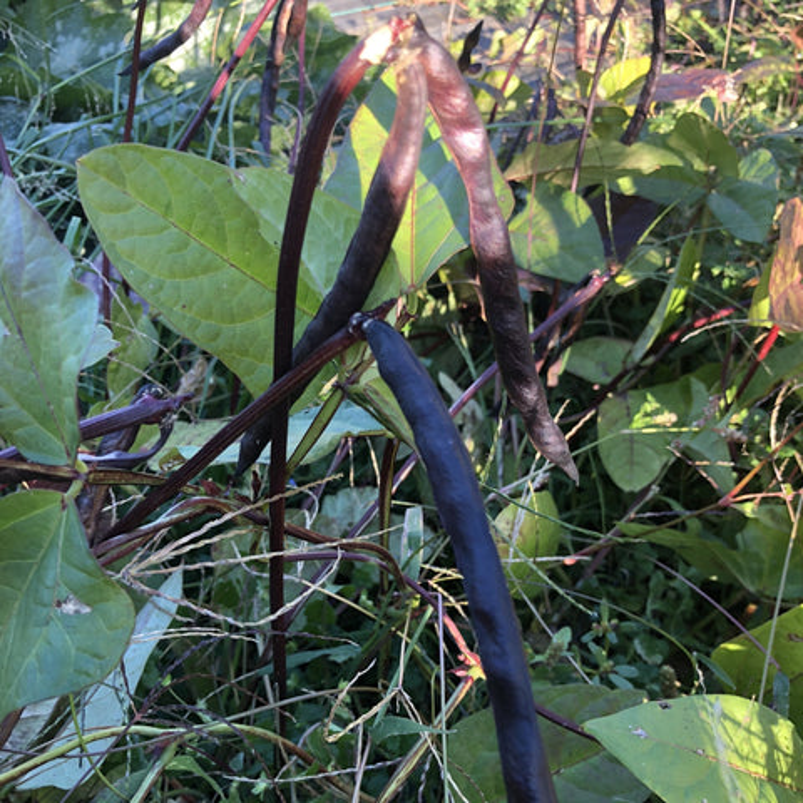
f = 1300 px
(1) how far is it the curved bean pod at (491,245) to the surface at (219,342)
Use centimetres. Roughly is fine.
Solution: 11 cm
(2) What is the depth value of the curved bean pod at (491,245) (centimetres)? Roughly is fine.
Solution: 38 cm
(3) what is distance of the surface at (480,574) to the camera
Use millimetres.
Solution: 323 mm
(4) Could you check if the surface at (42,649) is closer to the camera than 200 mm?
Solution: no
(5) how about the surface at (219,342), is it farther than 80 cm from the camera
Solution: no
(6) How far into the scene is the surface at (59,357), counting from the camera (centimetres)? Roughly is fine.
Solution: 39 cm
